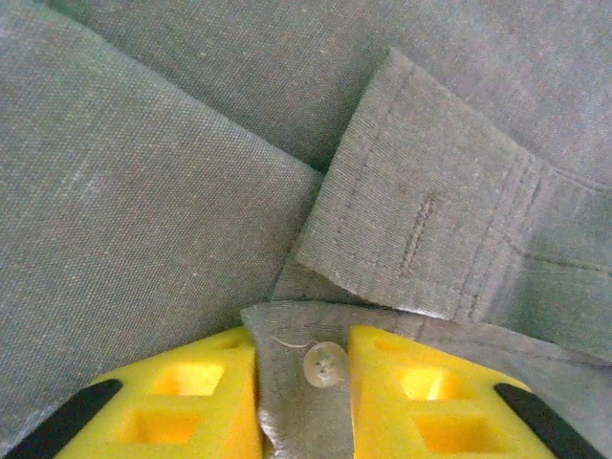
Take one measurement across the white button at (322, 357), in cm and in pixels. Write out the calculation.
Actual size ≈ 1.1 cm
Edges: (319, 342), (330, 386)
Size in the image = √((330 − 319)² + (386 − 342)²) = 45 px
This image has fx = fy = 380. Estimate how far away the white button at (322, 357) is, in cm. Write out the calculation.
Depth = focal length × actual size ÷ size in the image = 380 × 1.1 ÷ 45 = 9.3 cm
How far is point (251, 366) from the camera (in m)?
0.073
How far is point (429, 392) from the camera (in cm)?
7.2
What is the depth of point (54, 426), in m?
0.054
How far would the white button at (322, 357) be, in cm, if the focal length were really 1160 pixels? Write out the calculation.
Depth = focal length × actual size ÷ size in the image = 1160 × 1.1 ÷ 45 = 28.4 cm
